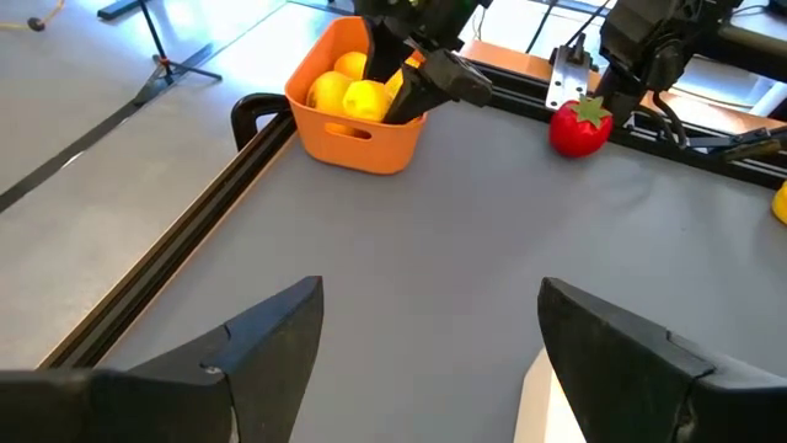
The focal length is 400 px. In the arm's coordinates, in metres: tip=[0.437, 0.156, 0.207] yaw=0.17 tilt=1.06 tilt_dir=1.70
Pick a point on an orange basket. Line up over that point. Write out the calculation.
Orange basket: at (357, 133)
Spot straight below the gripper: below the image
Offset right in the image ≈ -0.040 m
Offset up in the image ≈ 0.269 m
Image right, in the arm's axes = (cos(yaw), sin(yaw)) = (cos(0.17), sin(0.17)) = (0.986, 0.169)
Image up, in the arm's axes = (-sin(yaw), cos(yaw)) = (-0.169, 0.986)
Move = offset right * image right + offset up * image up = -0.040 * (0.986, 0.169) + 0.269 * (-0.169, 0.986) = (-0.085, 0.258) m
Goal = tip + move = (0.437, 0.156) + (-0.085, 0.258) = (0.352, 0.414) m
Length of the move = sqrt((-0.085)^2 + 0.258^2) = 0.272 m
Lined up before moving (within 0.02 m)? 0.272 >= 0.02, so no
